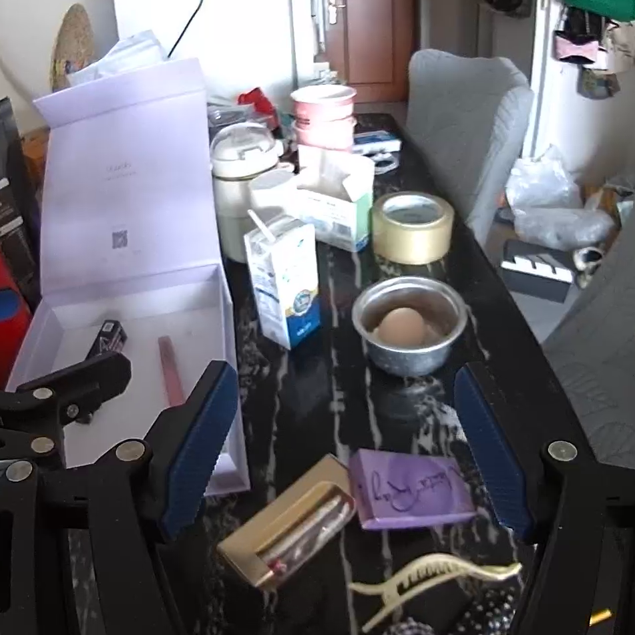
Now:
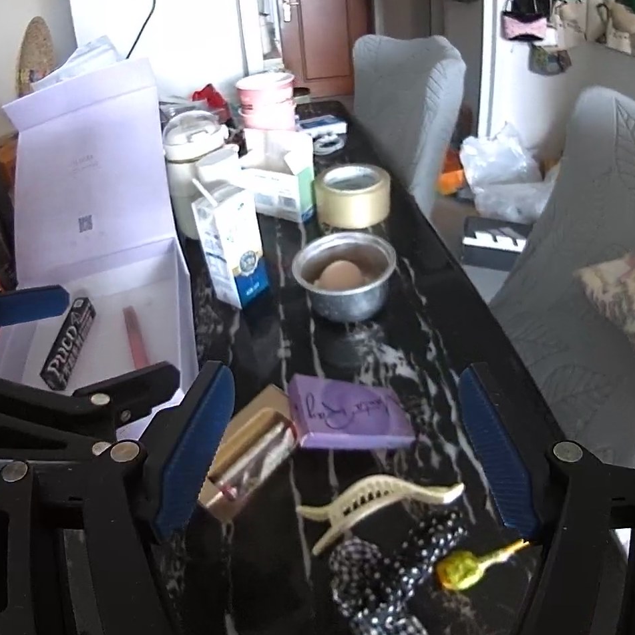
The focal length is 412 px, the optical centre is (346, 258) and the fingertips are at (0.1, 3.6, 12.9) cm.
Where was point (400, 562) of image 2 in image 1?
out of view
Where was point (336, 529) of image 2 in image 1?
[389, 608]
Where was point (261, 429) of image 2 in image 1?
[316, 502]
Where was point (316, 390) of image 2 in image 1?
[382, 467]
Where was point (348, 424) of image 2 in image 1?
[413, 504]
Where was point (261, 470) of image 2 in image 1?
[314, 546]
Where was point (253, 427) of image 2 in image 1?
[308, 500]
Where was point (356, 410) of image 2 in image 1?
[421, 487]
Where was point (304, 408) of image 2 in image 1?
[369, 488]
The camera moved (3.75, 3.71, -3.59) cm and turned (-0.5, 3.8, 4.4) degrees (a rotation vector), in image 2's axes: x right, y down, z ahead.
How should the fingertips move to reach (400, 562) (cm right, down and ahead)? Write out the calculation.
In image 1: out of view, so can't triangulate
Depth by eye ≈ 18.6 cm
Right of the camera ≈ 3.1 cm
Down from the camera ≈ 17.3 cm
Offset = (right, down, depth) - fingertips = (3.1, 17.3, 18.6) - (0.1, 3.6, 12.9) = (3.0, 13.7, 5.7) cm
Would closing now pinch that exact spot? no
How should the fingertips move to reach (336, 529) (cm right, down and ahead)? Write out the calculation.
In image 1: (389, 608)
Lens distortion: too large to triangulate
Depth by eye ≈ 22.4 cm
Right of the camera ≈ -0.7 cm
Down from the camera ≈ 17.4 cm
Offset = (right, down, depth) - fingertips = (-0.7, 17.4, 22.4) - (0.1, 3.6, 12.9) = (-0.8, 13.8, 9.5) cm
Would closing now pinch that exact spot? no
